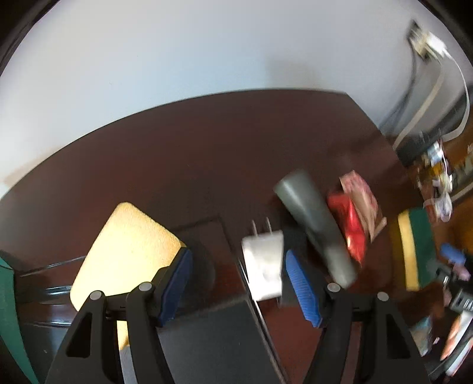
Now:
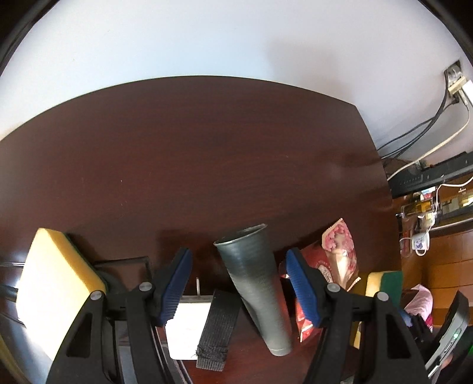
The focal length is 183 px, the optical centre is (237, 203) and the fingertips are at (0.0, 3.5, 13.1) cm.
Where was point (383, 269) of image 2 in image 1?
[408, 207]
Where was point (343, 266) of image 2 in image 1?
[366, 202]
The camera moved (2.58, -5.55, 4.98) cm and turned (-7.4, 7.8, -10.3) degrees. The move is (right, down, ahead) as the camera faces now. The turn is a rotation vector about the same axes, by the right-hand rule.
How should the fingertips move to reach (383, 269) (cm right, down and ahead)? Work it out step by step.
In image 1: (408, 207)
Lens distortion: too large to triangulate
Depth by eye ≈ 18.4 cm
Right of the camera ≈ 20.5 cm
Down from the camera ≈ 9.4 cm
Offset = (right, down, depth) − fingertips = (20.5, 9.4, 18.4) − (0.0, 3.5, 13.1) = (20.5, 5.9, 5.3) cm
Between the fingers? no
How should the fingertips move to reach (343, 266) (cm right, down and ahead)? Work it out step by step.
In image 1: (366, 202)
Lens distortion: too large to triangulate
Depth by eye ≈ 13.7 cm
Right of the camera ≈ 9.5 cm
Down from the camera ≈ 5.7 cm
Offset = (right, down, depth) − fingertips = (9.5, 5.7, 13.7) − (0.0, 3.5, 13.1) = (9.5, 2.2, 0.6) cm
Between the fingers? no
